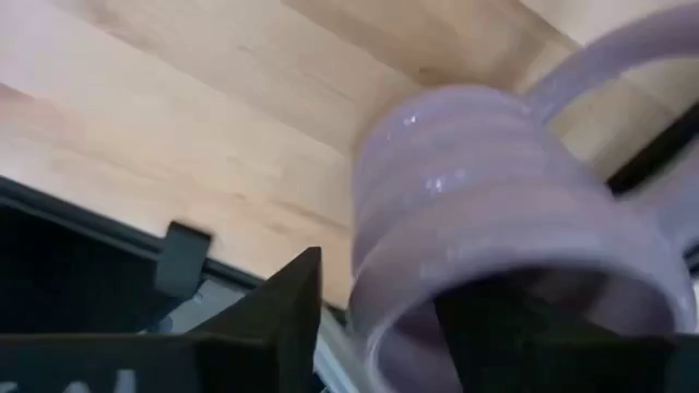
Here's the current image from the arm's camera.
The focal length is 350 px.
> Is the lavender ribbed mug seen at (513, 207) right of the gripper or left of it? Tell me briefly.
Going by the photo, right.
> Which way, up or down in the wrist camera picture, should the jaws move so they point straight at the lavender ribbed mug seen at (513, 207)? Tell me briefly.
Direction: up.
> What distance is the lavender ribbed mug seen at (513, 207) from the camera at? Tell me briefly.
Roughly 7.4 centimeters.
